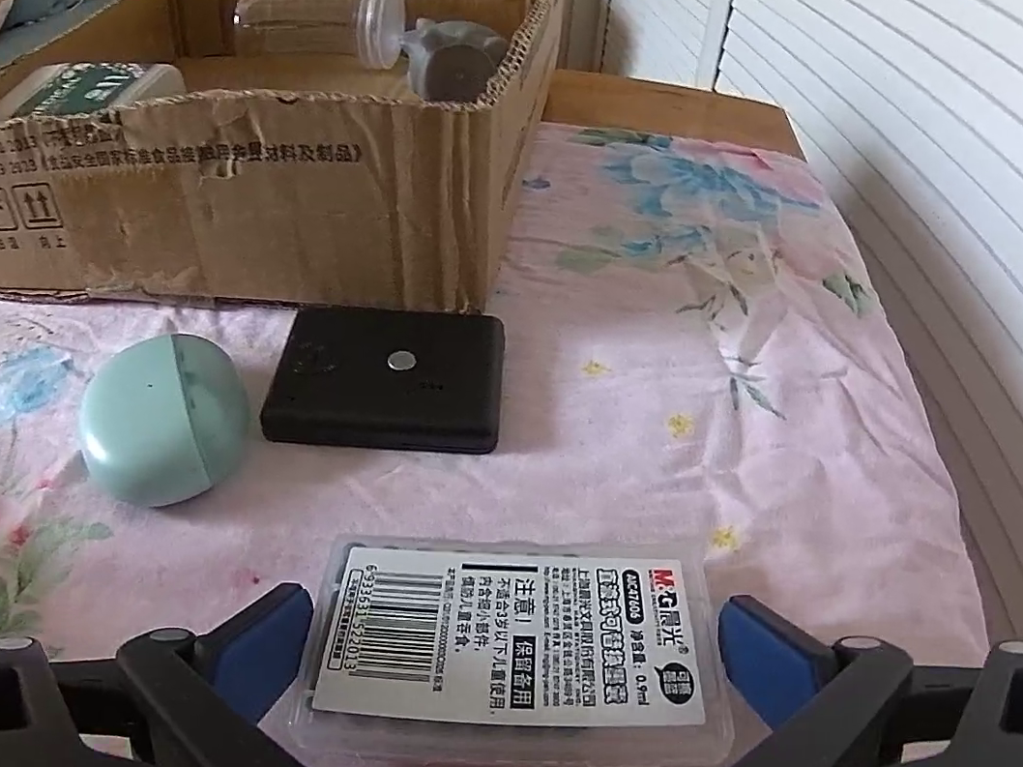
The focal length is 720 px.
Find which of the pink floral cloth seen at 706,373 and the printed label seen at 432,635 lies farther from the camera.
pink floral cloth

The printed label seen at 432,635 from the pink floral cloth seen at 706,373, distance (millimeters)? Leave out the unit.
131

Can you estimate how long the printed label seen at 432,635 is (millimeters)? Leave out the unit.
69

